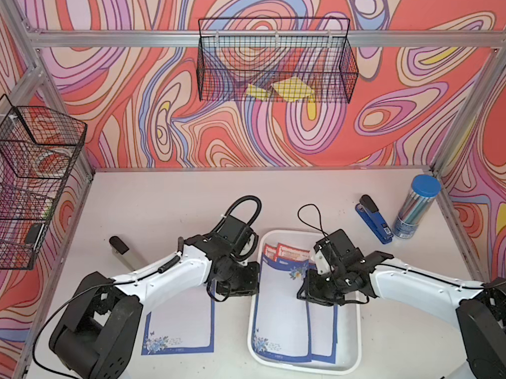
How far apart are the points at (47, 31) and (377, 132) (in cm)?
97.0
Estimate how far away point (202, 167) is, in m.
1.266
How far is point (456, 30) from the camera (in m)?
0.925
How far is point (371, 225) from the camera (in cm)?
107.2
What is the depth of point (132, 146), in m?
1.196
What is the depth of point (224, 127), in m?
1.148
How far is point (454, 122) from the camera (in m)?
1.127
